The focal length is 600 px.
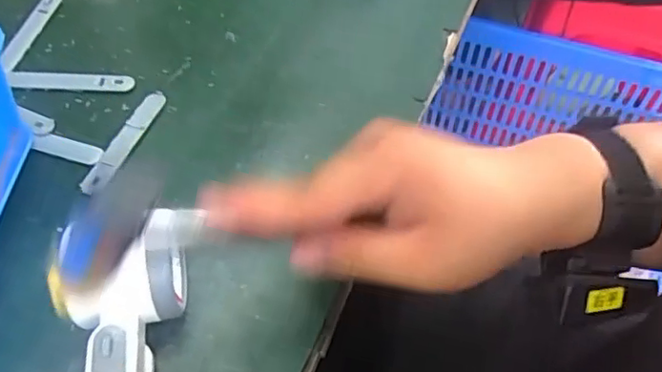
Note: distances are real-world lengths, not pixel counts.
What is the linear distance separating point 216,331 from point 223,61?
21.6 cm

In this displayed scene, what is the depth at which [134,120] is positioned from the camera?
16.30 inches

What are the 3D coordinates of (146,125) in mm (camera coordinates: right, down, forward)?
(-127, -42, 413)

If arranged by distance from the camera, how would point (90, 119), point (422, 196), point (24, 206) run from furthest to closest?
point (90, 119) > point (24, 206) > point (422, 196)

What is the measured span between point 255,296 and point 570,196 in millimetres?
178

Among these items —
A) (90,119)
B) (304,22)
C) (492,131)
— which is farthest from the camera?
(492,131)

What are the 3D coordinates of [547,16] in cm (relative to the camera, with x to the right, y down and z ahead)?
(37.5, -29.4, 103.9)

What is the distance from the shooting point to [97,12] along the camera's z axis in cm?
48.7

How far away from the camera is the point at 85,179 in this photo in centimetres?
38.3

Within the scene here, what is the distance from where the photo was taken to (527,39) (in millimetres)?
1026

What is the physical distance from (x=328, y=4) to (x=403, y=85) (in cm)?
10.9

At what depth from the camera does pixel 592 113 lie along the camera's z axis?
1.104 meters

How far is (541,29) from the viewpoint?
1061 mm

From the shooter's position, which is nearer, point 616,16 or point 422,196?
point 422,196

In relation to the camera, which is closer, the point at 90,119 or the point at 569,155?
the point at 569,155

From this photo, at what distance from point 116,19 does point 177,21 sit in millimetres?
49

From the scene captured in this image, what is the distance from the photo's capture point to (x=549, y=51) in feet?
3.374

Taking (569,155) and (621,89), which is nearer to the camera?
(569,155)

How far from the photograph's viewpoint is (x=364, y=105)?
43.6cm

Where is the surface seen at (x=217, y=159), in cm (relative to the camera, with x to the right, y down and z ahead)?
(-7.5, -1.7, 39.7)

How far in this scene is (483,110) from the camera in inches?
46.61

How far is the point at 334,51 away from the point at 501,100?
0.747 m

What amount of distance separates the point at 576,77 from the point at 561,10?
11.9cm
